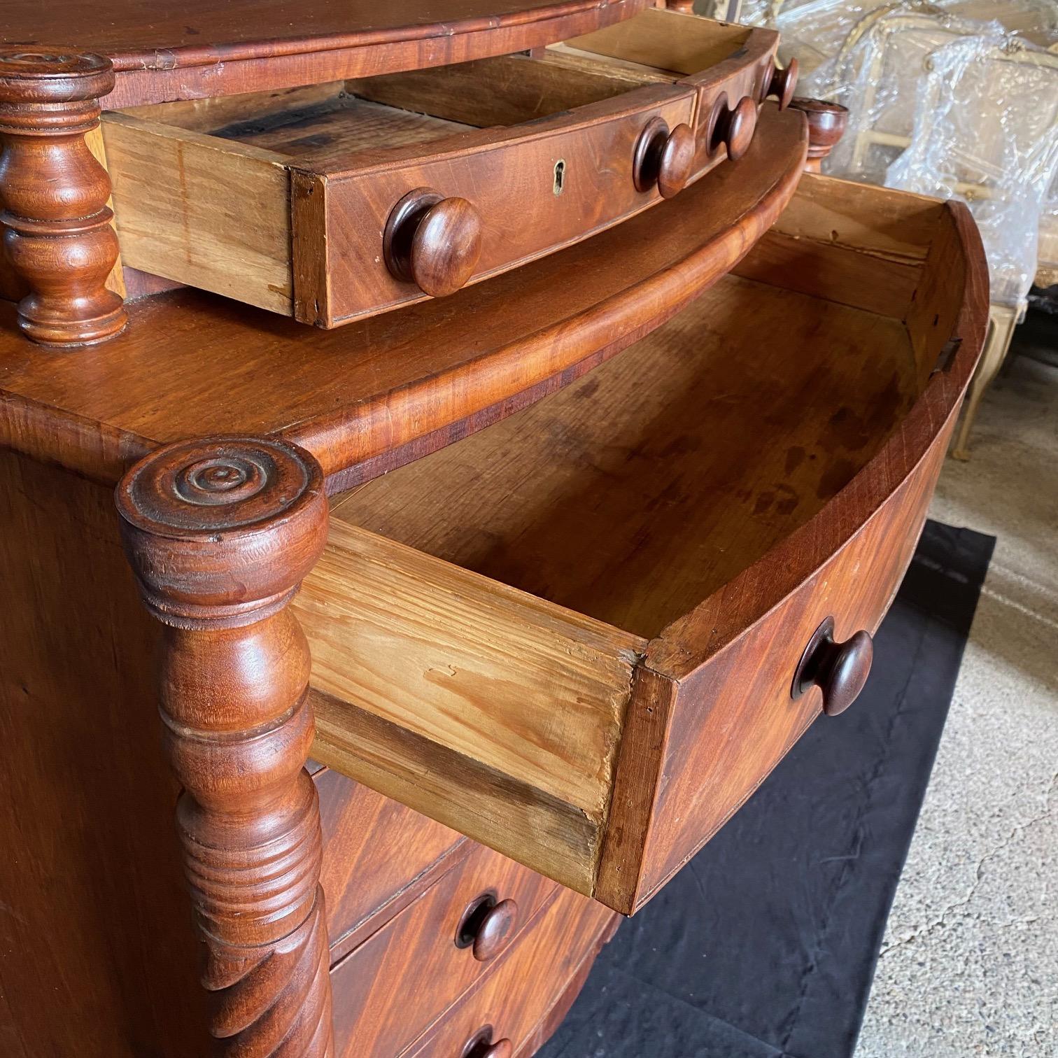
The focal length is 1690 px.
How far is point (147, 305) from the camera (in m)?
1.343
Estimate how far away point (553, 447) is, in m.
1.705
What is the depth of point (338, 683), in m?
1.243
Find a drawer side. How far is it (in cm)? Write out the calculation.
Pixel: (469, 698)
Opposite edges: (313, 572), (605, 812)
Apparent size = sqrt((605 - 313)**2 + (812 - 572)**2) = 378 px
Physical size ~ 26.6 cm
Depth = focal length * physical size / apparent size = 1690 * 26.6 / 378 = 118.9 cm
